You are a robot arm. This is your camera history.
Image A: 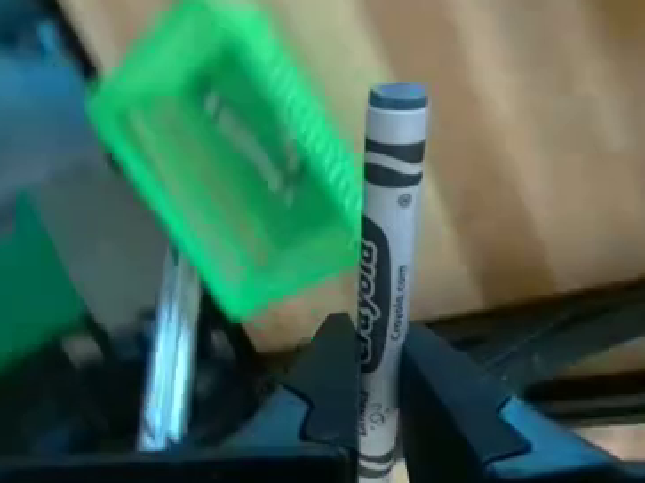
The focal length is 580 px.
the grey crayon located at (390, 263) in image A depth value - 8.6 cm
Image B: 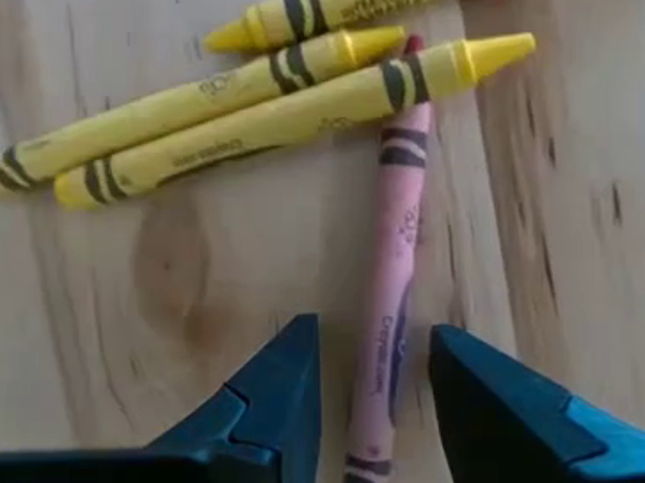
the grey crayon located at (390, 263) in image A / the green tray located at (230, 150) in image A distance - 28.9 cm
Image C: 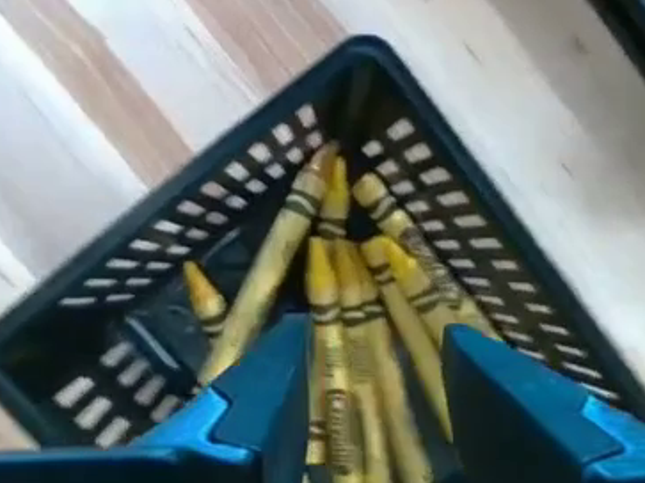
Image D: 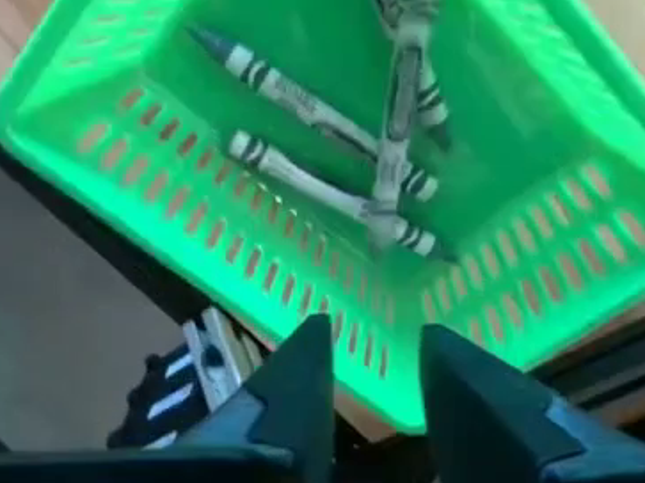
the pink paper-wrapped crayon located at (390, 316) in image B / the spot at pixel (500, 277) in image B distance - 2.2 cm
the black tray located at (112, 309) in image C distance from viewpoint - 15.8 cm
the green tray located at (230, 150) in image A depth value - 36.1 cm
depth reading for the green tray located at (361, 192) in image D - 19.8 cm
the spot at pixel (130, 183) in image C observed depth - 17.5 cm
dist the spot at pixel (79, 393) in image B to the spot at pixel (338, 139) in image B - 7.7 cm
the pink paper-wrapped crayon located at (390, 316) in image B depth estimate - 10.7 cm
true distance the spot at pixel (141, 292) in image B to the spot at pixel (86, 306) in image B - 1.3 cm
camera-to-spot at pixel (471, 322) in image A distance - 33.1 cm
